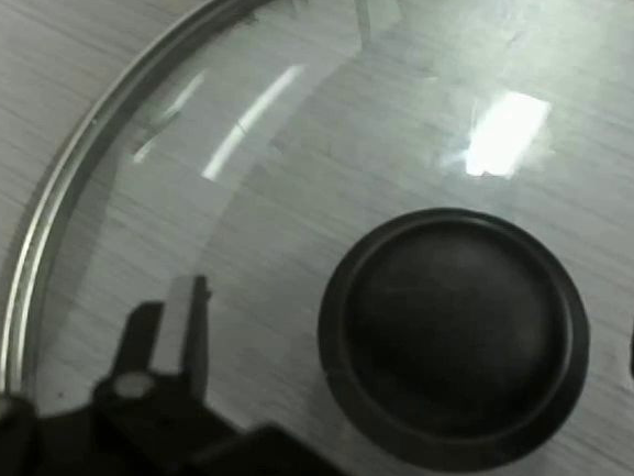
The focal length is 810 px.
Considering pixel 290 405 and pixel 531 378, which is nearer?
pixel 531 378

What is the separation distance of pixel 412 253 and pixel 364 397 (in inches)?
1.35

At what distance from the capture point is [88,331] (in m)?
0.228

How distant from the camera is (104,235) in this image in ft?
0.770

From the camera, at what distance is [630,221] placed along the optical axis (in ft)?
0.710

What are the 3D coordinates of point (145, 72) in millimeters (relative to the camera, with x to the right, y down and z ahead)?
(-51, -49, 236)

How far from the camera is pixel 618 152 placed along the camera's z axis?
0.220 m

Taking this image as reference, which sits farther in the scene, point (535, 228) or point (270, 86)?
point (270, 86)

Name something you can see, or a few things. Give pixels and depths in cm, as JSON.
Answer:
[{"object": "black knob", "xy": [455, 330], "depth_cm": 17.8}]

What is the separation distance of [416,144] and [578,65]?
4.9 centimetres

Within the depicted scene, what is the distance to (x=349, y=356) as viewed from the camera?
18.4 centimetres

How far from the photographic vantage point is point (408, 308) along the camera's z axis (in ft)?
0.597

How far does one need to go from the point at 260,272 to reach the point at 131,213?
0.044 metres

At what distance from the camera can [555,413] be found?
0.566 ft

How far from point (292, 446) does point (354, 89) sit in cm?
15.3

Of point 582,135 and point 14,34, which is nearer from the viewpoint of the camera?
point 582,135

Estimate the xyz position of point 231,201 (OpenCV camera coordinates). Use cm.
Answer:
(-2.5, -1.1, 23.1)

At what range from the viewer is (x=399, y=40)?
235 millimetres
